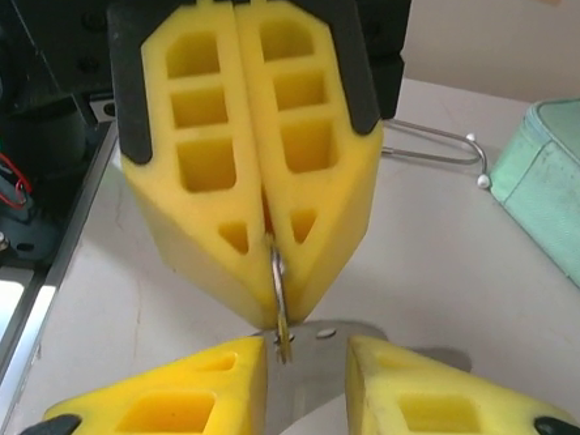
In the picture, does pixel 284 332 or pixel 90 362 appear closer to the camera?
pixel 284 332

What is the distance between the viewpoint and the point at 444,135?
0.555 metres

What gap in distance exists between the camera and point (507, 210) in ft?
1.610

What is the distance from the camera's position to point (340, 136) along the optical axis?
97 millimetres

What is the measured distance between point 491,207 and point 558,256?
0.250 ft

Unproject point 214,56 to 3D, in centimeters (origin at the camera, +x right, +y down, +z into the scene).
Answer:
(-1.6, -3.3, 10.5)

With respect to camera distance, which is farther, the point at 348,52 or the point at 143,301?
the point at 143,301

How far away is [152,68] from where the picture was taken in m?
0.099

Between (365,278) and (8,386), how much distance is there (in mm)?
243

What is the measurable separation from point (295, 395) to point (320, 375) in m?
0.022

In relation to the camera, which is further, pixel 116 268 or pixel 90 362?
pixel 116 268

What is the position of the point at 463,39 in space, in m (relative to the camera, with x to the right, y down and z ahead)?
(0.228, -0.234, 0.655)

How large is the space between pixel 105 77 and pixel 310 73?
0.222 ft

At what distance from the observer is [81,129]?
38.0cm

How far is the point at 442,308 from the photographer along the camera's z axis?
393mm

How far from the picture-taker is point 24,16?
0.119 m

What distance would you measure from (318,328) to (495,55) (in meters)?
0.505

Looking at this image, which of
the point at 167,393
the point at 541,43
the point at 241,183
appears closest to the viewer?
the point at 167,393

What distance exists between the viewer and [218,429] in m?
0.064

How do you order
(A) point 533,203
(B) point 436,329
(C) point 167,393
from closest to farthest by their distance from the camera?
(C) point 167,393, (B) point 436,329, (A) point 533,203

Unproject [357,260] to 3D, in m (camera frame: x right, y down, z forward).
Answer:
(0.053, 0.034, 0.410)

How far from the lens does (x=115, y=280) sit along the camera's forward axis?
1.151ft

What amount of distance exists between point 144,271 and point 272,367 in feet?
0.363
